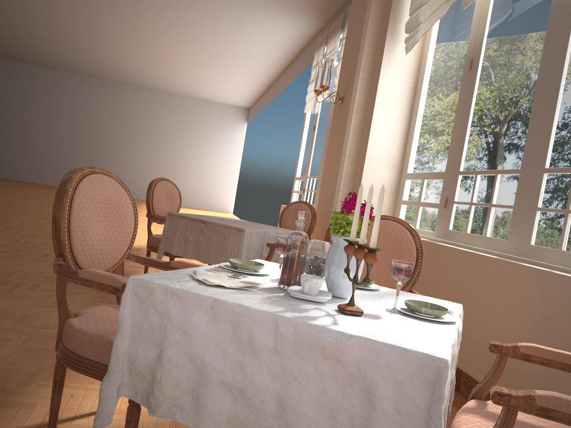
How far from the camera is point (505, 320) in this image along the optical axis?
252cm

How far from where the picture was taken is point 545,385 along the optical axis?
7.21 ft

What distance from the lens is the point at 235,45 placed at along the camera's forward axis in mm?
10683

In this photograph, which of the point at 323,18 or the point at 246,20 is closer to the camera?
the point at 323,18

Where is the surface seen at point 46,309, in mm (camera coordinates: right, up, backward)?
(-1492, -560, -3088)

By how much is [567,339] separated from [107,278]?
6.18ft

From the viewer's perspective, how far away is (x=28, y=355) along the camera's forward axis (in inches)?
92.0

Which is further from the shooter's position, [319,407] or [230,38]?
[230,38]

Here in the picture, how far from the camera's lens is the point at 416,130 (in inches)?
166

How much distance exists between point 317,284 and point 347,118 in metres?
3.39

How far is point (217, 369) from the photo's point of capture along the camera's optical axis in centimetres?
113

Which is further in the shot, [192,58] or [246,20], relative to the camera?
[192,58]

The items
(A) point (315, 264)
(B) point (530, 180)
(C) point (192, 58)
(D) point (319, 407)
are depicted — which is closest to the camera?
(D) point (319, 407)

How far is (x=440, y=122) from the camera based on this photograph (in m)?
3.83

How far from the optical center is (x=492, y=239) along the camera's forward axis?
2963 mm

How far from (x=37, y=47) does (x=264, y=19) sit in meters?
8.60

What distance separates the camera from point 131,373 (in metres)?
1.23

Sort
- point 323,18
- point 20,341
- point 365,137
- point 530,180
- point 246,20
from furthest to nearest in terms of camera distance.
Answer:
point 246,20, point 323,18, point 365,137, point 530,180, point 20,341

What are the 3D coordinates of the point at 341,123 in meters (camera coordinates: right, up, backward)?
(0.52, 0.90, -4.63)

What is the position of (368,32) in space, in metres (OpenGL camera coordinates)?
(0.74, 1.67, -4.40)

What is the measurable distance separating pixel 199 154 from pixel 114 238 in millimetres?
16852

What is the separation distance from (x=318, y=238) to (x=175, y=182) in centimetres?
1420

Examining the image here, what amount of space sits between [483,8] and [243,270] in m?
2.92
